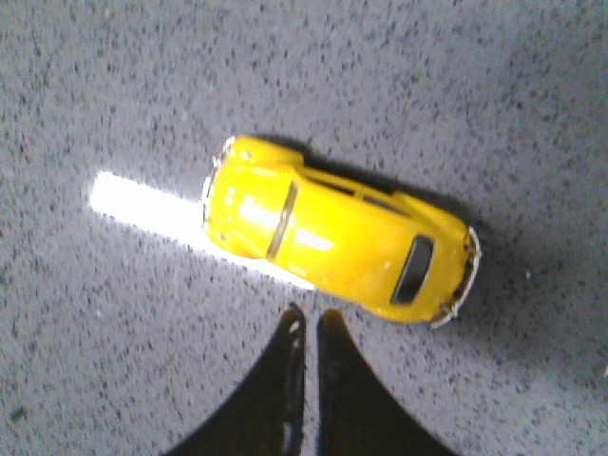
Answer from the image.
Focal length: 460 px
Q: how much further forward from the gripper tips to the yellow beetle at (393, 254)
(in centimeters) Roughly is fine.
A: 5 cm
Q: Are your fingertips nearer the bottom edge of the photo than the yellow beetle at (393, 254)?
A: yes
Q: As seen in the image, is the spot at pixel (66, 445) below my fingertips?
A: yes
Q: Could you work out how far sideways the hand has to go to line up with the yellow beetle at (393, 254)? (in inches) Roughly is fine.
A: right 1 in
